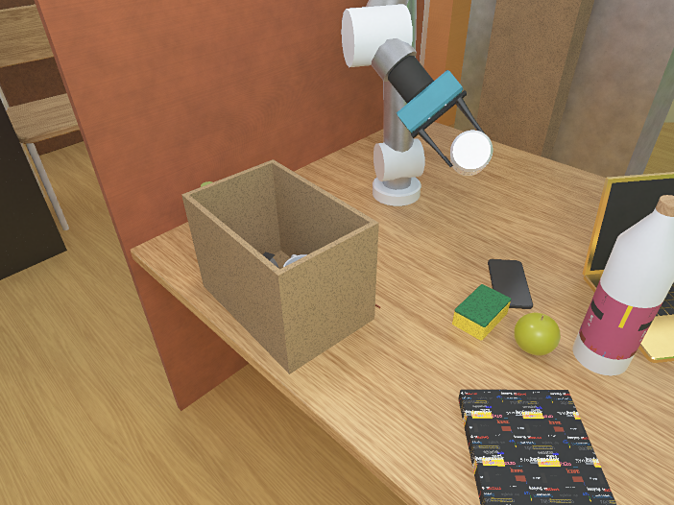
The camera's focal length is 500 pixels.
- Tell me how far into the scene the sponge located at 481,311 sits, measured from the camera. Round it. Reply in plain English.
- Depth: 90 cm.
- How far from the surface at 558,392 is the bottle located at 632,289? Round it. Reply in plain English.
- It comes to 19 cm.
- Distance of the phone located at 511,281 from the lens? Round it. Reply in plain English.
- Depth: 101 cm.
